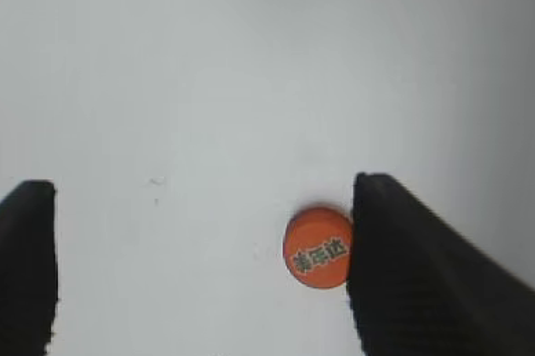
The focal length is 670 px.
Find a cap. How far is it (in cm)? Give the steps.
Position in the image: (317, 250)
Edges: (317, 204), (317, 289)
Apparent span = 289 − 204 = 85 px
True span ≈ 3.4 cm
Depth = focal length × true span / apparent span = 670 × 3.4 / 85 = 26.8 cm
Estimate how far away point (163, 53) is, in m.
0.28
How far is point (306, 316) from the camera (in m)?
0.28
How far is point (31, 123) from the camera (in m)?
0.30
